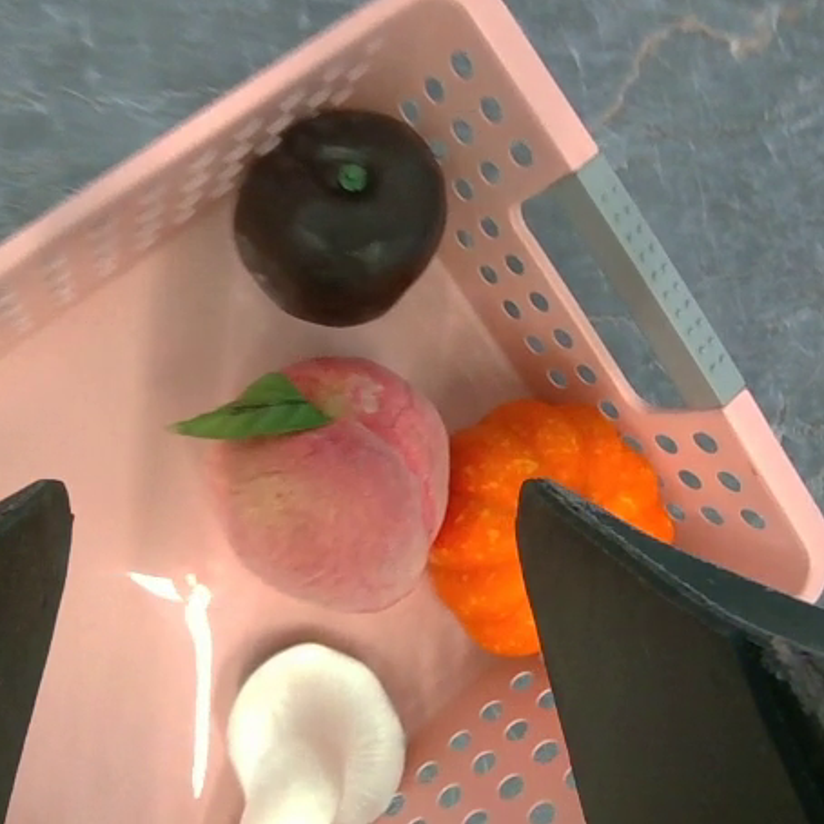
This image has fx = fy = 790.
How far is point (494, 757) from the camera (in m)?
0.249
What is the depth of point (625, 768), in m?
0.100
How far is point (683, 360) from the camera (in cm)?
22.3
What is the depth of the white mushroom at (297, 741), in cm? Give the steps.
Actual size ≈ 5.9 cm
Edge pixels: (227, 741), (405, 741)
Size in the image = 405 - 227 = 178 px
Distance = focal length * actual size / size in the image = 790 * 5.9 / 178 = 26.2 cm
